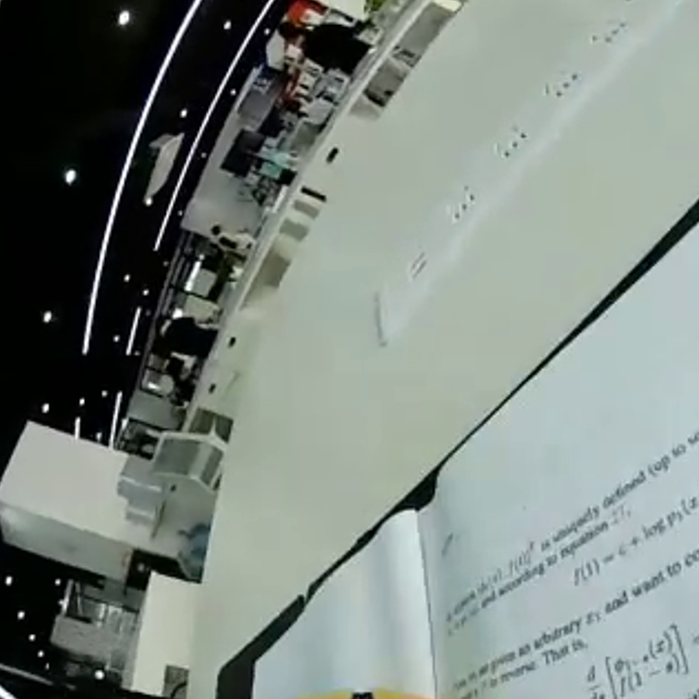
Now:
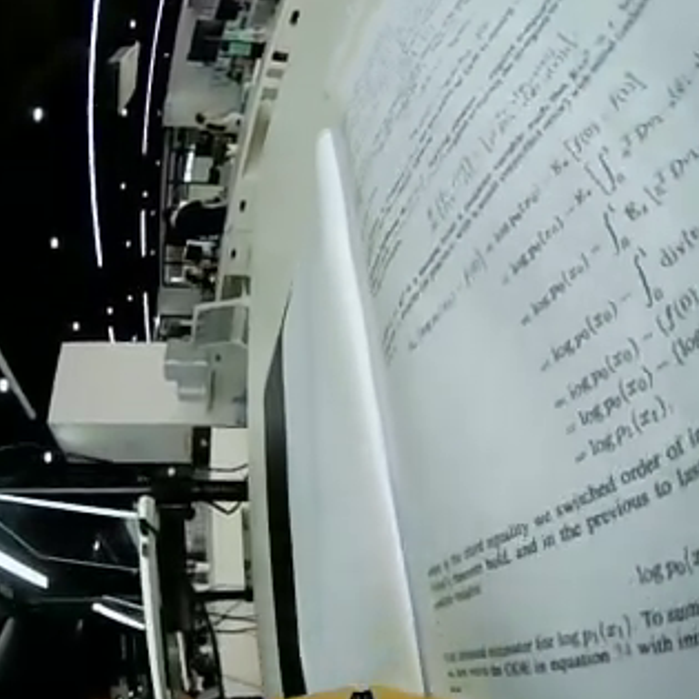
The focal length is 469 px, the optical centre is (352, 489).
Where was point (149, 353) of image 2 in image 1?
[108, 461]
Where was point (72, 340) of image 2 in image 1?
[37, 421]
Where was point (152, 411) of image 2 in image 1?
[97, 521]
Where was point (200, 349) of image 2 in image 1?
[158, 475]
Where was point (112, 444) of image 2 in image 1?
[50, 540]
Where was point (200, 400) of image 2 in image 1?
[146, 524]
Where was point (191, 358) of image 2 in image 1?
[147, 481]
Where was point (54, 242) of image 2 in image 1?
[47, 316]
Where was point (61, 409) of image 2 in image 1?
[10, 488]
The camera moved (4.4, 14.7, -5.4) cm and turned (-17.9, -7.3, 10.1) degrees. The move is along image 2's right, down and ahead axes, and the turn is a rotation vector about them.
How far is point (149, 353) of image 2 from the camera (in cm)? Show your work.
Match in image 1: (108, 461)
Lens distortion: too large to triangulate
Estimated depth ≈ 415.2 cm
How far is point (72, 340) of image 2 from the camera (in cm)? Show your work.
Match in image 1: (37, 421)
Lens distortion: too large to triangulate
Estimated depth ≈ 421.6 cm
